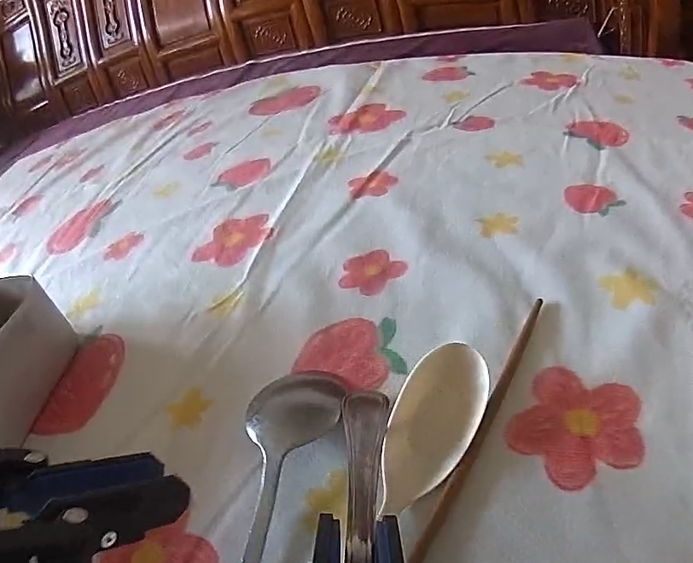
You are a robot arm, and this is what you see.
i need the depth for pixel (660, 267)
(in m) Just the number. Answer: 0.24
Give me the depth of pixel (434, 415). (in m) Just the number. Answer: 0.18
In the actual world, pixel (460, 34) is how far from pixel (569, 490) in m? Just the number. Answer: 1.05
Looking at this photo, is pixel (569, 490) or pixel (460, 34) farther from where the picture was taken? Answer: pixel (460, 34)
From the camera, how far is pixel (374, 147) in m? Just the number. Answer: 0.40
Report the point-to-point distance between pixel (374, 147) and pixel (660, 267). (in m) Just the number. Answer: 0.23
